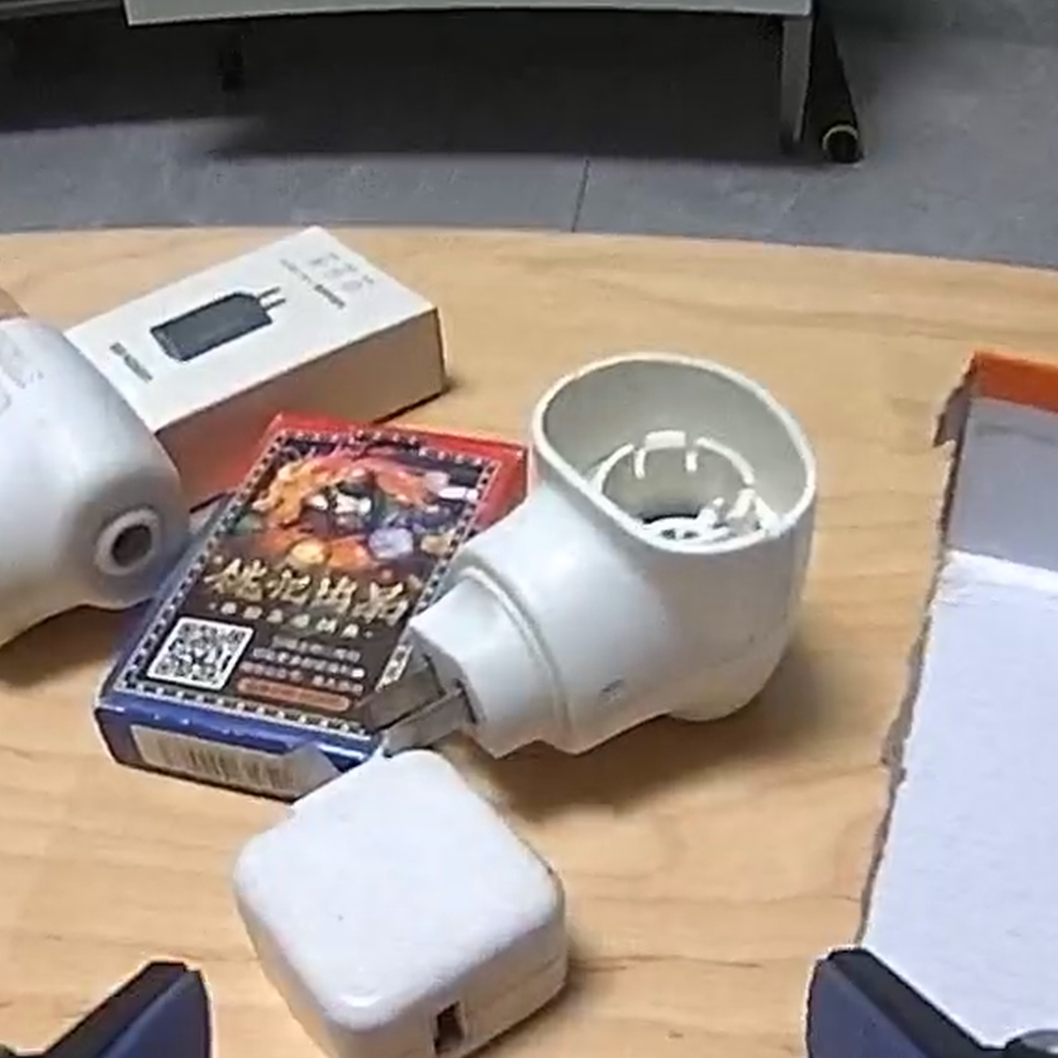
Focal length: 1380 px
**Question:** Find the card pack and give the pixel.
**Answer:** x=312, y=623

